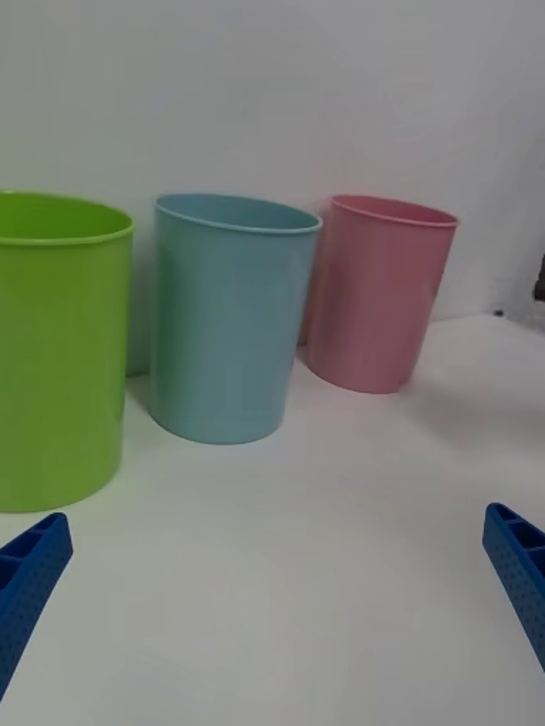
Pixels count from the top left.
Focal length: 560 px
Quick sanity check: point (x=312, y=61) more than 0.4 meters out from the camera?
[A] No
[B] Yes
B
